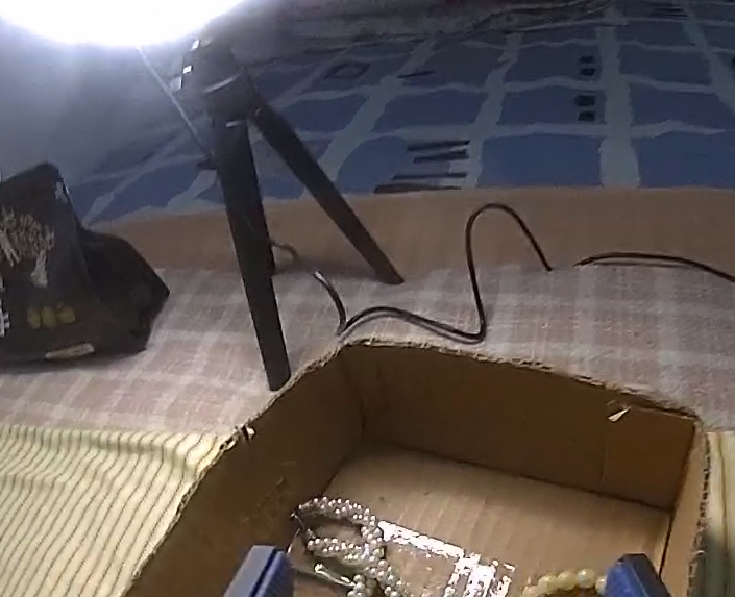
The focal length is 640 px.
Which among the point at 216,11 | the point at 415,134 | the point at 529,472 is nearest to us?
the point at 529,472

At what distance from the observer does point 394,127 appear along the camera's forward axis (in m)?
0.715

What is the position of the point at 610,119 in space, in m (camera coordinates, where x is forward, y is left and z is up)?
(0.636, -0.253, 0.199)

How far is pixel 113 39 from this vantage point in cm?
32.3

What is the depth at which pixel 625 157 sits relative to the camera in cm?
55.0

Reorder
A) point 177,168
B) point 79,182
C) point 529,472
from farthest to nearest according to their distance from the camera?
point 79,182 → point 177,168 → point 529,472

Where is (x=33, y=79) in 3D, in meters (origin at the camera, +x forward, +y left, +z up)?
(0.808, 0.488, 0.331)

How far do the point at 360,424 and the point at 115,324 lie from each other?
21.6cm

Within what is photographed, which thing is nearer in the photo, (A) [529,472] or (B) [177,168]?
(A) [529,472]

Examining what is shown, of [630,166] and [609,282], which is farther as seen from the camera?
[630,166]

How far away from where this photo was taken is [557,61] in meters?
0.820

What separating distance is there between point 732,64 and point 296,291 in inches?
27.70

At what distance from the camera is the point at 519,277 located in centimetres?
40.8

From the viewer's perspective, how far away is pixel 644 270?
384 millimetres

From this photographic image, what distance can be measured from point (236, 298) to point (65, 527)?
20.9cm

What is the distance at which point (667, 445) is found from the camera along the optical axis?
0.729 ft

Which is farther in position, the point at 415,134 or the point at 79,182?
the point at 79,182

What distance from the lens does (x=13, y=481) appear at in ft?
1.190

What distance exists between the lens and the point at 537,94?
730 millimetres

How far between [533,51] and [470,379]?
76.0 centimetres

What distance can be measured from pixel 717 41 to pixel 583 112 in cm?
41.5

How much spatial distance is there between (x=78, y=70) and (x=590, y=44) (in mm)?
773

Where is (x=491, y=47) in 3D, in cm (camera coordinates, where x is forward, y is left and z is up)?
(92.3, -18.0, 39.1)
